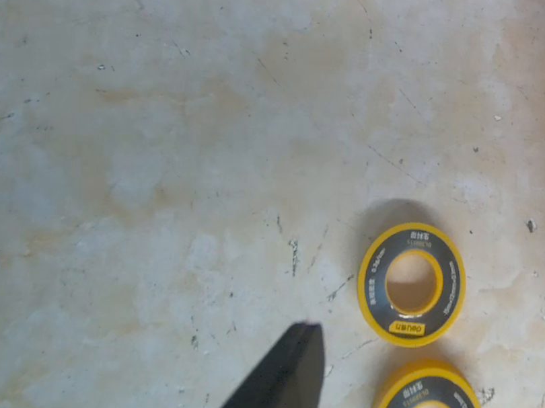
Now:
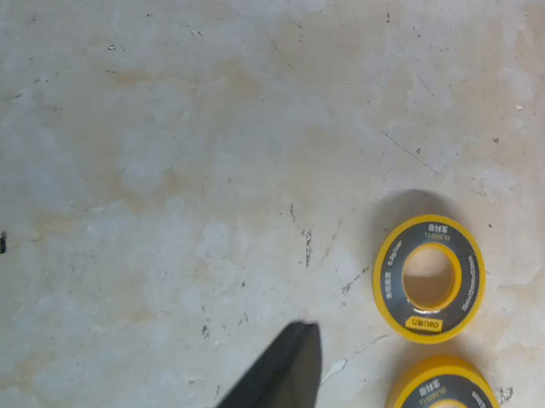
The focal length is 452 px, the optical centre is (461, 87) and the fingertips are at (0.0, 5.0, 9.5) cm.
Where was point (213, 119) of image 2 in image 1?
[201, 134]
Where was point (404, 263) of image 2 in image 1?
[387, 270]
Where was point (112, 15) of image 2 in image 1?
[101, 36]
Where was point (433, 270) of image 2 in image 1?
[415, 276]
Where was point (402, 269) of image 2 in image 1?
[385, 276]
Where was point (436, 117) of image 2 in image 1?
[417, 129]
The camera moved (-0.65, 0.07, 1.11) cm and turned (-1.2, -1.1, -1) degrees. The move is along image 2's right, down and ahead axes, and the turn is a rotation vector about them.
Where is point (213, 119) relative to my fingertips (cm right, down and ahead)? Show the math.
Same point in image 1: (201, 134)
Lens distortion: small
Corrected for the turn = (201, 134) rotated by (1.2, 1.1, 1) degrees = (212, 120)
Shift in x = 212 − 213 = -1 px, too small to triangulate
Estimated depth ≈ 23.7 cm
Right of the camera ≈ -13.0 cm
Down from the camera ≈ 1.5 cm
From the fingertips = (right, down, depth) − fingertips = (-13.0, 1.5, 23.7) − (0.0, 5.0, 9.5) = (-13.0, -3.5, 14.2) cm
Would the fingertips close on that exact spot? no
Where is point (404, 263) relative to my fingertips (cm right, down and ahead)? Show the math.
Same point in image 1: (387, 270)
Lens distortion: small, but non-square pixels can throw off triangulation
Estimated depth ≈ 21.5 cm
Right of the camera ≈ -2.7 cm
Down from the camera ≈ 7.8 cm
From the fingertips = (right, down, depth) − fingertips = (-2.7, 7.8, 21.5) − (0.0, 5.0, 9.5) = (-2.7, 2.8, 12.0) cm
Would the fingertips close on that exact spot? no
